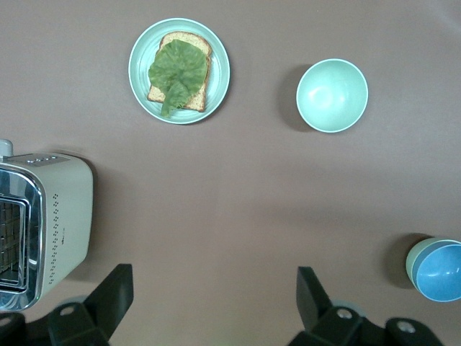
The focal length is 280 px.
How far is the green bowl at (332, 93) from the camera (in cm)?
52.2
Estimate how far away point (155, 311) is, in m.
0.664
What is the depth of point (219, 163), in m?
0.602
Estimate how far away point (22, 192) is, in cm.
43.2
